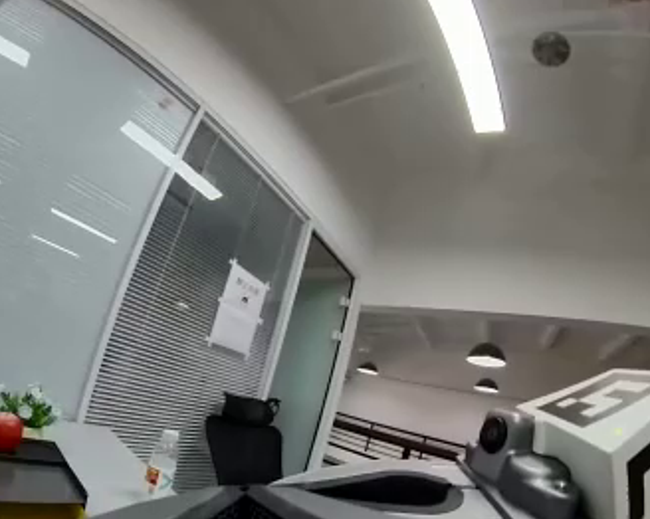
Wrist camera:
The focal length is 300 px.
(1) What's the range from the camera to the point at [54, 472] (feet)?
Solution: 1.1 ft
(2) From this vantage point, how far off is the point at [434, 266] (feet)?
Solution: 9.7 ft
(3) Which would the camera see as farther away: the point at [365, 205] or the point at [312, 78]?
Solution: the point at [365, 205]
